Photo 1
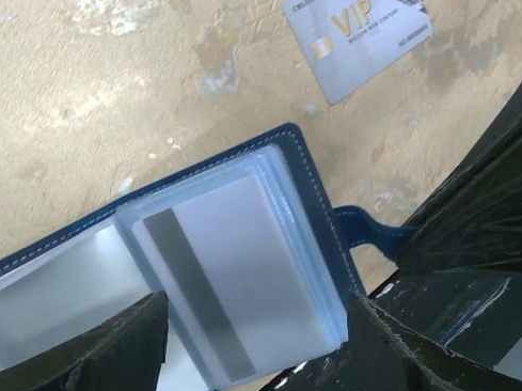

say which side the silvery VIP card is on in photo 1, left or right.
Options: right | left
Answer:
right
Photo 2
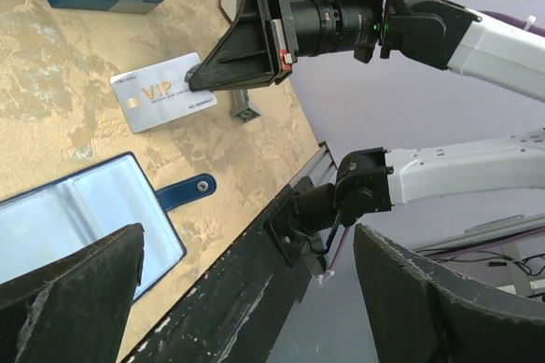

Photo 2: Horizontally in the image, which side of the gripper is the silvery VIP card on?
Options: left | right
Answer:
left
